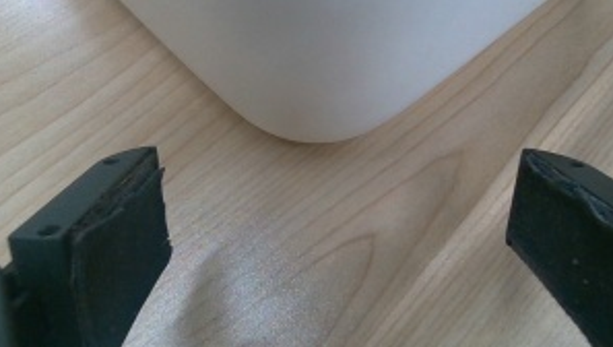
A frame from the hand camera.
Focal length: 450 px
3D dist the spot at (469, 195) to the spot at (232, 215) (inches) = 2.8
depth at the spot at (341, 240) (inches) = 5.0
the spot at (298, 29) distance from lens (inches) = 3.7
distance from the spot at (17, 281) to the spot at (325, 261) (inches) = 3.0
est. distance the spot at (298, 29) to the spot at (506, 238) (inches) = 3.2
range to the spot at (232, 215) (inches) = 5.2
